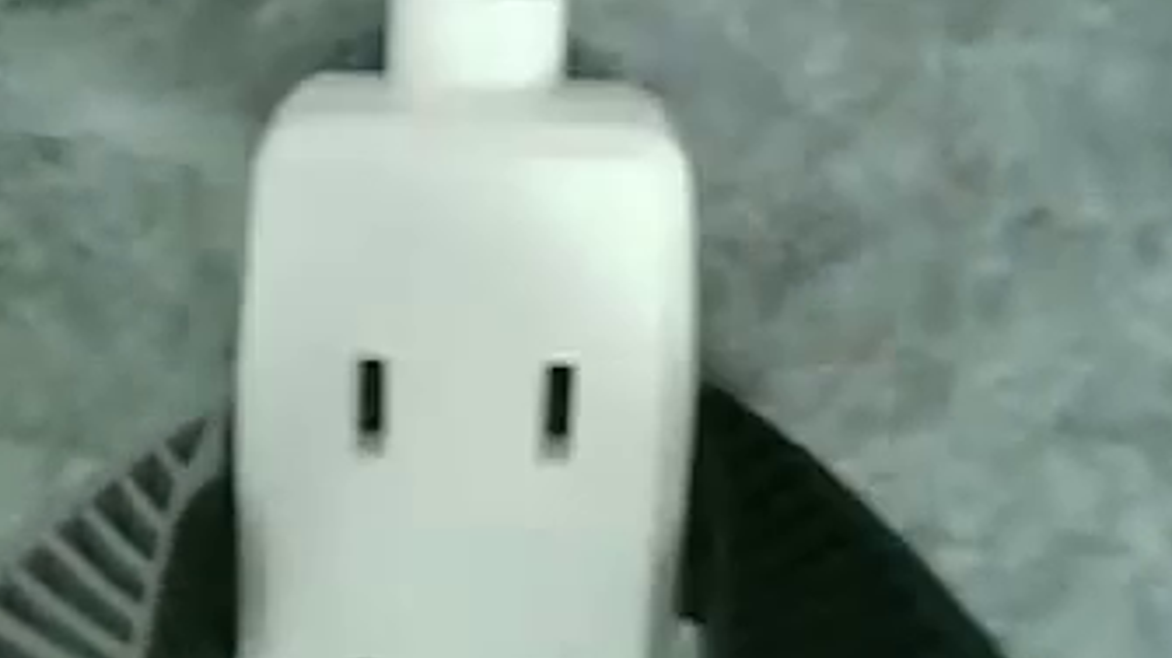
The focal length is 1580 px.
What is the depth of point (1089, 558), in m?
0.121
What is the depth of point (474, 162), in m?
0.097
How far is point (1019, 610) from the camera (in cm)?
12.3
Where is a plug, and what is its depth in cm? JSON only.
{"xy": [463, 358], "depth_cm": 10.0}
